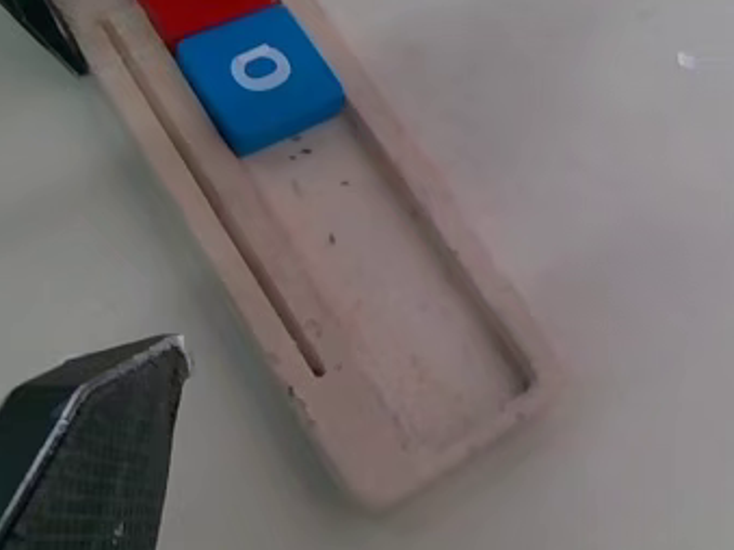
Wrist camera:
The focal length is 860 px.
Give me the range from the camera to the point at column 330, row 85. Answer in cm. 21.1cm.
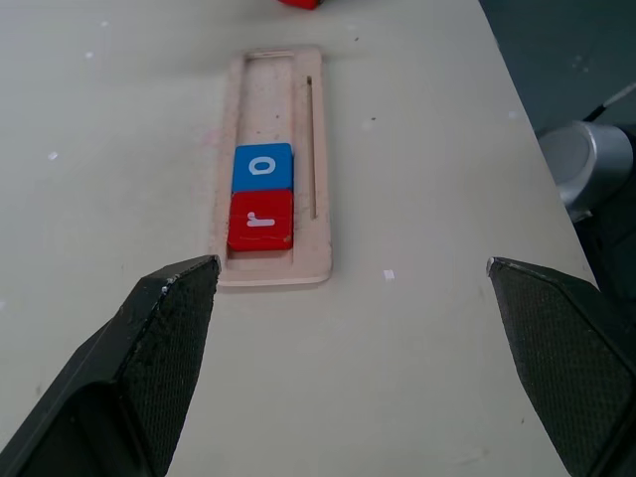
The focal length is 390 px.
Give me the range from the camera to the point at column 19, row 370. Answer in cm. 15.8cm.
